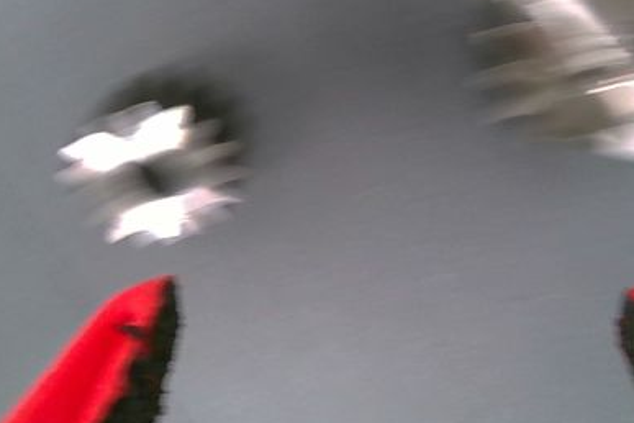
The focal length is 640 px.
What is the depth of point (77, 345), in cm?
7.7
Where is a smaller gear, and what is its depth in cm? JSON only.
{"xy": [156, 158], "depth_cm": 16.8}
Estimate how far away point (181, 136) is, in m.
0.16
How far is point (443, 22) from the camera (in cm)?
17.3
